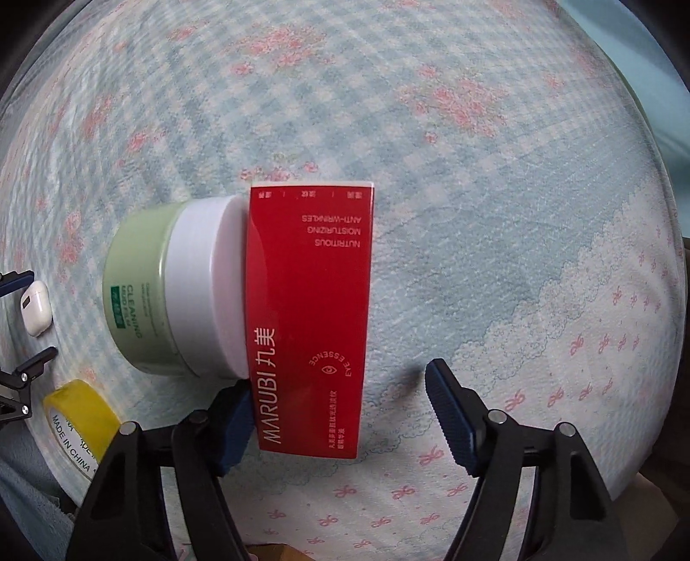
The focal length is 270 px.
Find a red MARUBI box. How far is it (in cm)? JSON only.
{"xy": [311, 319], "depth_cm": 7.9}
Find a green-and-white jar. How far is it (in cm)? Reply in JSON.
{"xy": [172, 289], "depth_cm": 5.9}
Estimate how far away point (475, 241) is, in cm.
10.3
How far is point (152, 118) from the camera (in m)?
0.090
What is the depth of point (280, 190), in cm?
7.1
